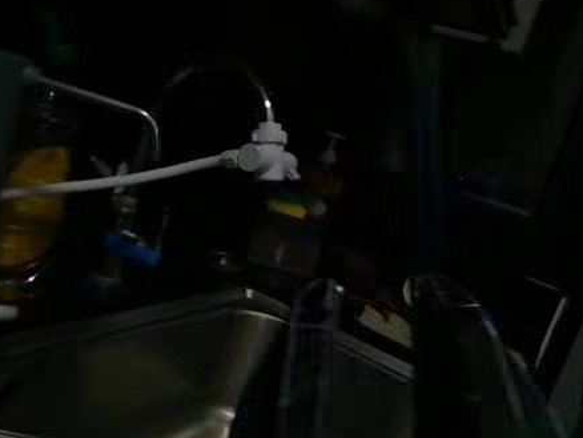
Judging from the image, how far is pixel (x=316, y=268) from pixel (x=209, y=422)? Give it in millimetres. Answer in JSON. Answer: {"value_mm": 343}
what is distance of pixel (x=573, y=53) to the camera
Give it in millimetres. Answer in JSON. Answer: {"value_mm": 941}
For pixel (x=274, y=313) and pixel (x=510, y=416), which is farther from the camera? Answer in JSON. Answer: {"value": "pixel (x=274, y=313)"}
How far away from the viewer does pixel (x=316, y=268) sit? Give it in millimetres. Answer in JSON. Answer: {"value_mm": 997}
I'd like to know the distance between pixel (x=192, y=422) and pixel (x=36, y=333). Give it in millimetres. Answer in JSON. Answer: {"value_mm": 293}
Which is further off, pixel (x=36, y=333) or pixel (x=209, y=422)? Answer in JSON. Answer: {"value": "pixel (x=209, y=422)"}
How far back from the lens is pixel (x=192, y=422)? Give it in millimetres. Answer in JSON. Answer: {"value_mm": 752}
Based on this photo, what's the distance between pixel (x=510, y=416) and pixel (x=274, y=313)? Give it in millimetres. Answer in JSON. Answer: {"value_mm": 743}
